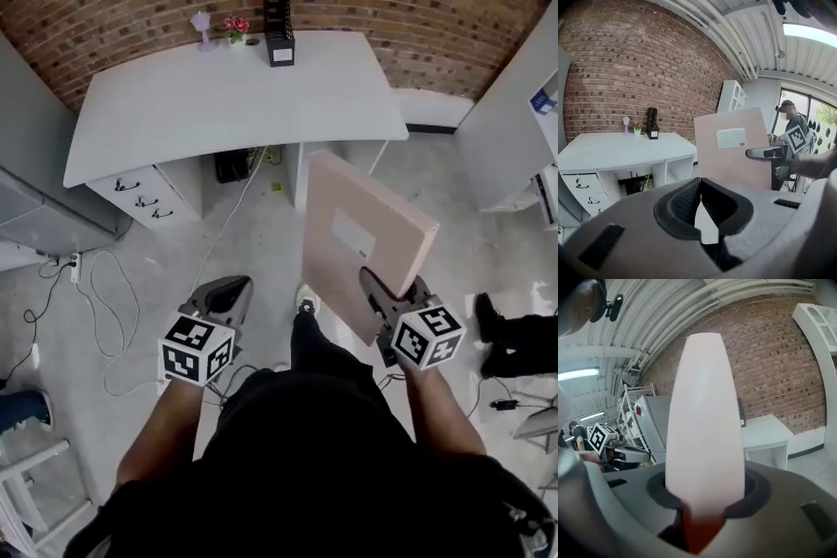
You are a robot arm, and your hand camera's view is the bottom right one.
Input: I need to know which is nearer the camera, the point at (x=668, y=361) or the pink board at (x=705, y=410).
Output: the pink board at (x=705, y=410)
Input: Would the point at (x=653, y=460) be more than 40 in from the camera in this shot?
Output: yes
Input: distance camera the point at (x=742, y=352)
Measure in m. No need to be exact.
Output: approximately 0.75 m
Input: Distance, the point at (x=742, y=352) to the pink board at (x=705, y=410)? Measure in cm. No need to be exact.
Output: approximately 118 cm
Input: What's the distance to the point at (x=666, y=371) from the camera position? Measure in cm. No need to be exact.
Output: approximately 150 cm
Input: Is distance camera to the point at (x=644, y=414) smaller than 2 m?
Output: yes
